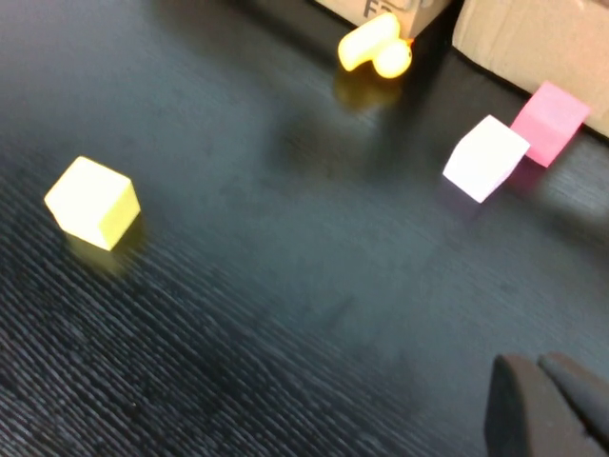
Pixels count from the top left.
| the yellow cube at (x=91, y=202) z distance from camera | 13.2 inches |
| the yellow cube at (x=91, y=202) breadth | 1.9 inches |
